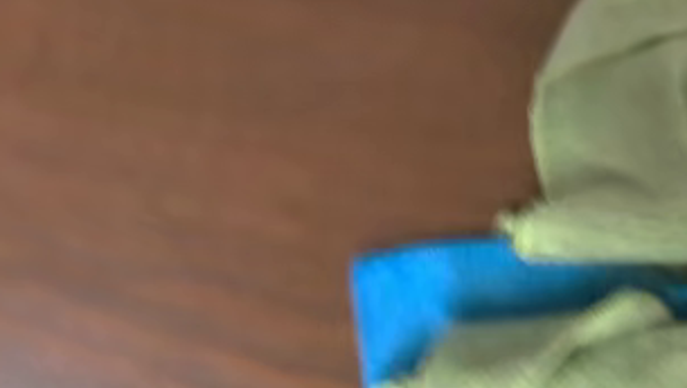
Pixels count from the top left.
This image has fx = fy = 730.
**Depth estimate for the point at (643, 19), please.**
Depth: 325 mm.

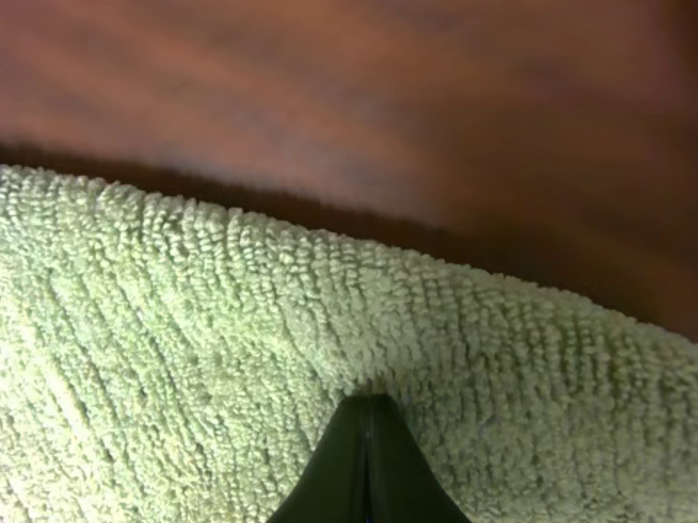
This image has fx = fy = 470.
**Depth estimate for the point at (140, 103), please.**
Depth: 95 mm.

